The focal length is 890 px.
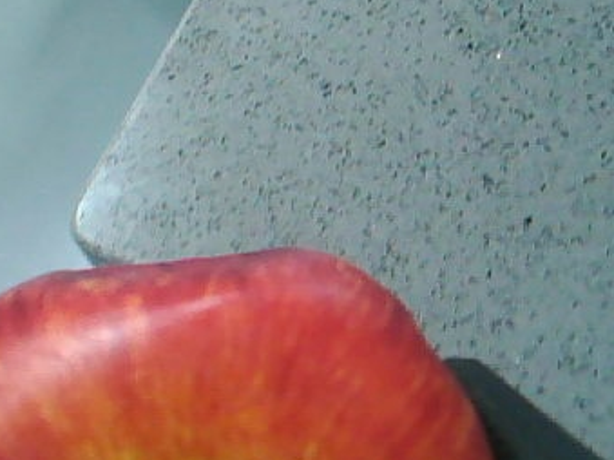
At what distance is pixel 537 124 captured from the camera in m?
0.34

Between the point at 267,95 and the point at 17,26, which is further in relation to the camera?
the point at 17,26

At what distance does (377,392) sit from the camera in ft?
0.30

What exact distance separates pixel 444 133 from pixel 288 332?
254 mm

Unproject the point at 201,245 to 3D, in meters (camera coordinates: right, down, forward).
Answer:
(-0.037, 0.005, 0.317)

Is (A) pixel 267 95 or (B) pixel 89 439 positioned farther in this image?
(A) pixel 267 95

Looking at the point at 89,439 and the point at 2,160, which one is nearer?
the point at 89,439

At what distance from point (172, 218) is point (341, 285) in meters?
0.23

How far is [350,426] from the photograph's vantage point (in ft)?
0.29

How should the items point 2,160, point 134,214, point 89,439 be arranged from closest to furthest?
point 89,439
point 134,214
point 2,160

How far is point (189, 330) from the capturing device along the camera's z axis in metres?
0.09

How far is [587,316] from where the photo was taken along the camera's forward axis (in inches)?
12.33

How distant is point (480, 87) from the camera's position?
34.1 cm

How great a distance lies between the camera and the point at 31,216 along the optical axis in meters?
1.19

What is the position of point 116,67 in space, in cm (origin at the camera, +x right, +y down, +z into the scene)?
(-27.4, -23.5, 126.7)

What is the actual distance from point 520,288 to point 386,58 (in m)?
0.10

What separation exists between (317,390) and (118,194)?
9.66 inches

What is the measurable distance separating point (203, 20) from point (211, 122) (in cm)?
4.5

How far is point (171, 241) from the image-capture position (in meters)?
0.32

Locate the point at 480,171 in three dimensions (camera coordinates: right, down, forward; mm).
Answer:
(62, -21, 330)

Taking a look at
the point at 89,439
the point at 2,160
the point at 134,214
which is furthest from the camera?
the point at 2,160

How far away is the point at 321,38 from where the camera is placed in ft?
1.14

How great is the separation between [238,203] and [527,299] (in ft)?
0.34
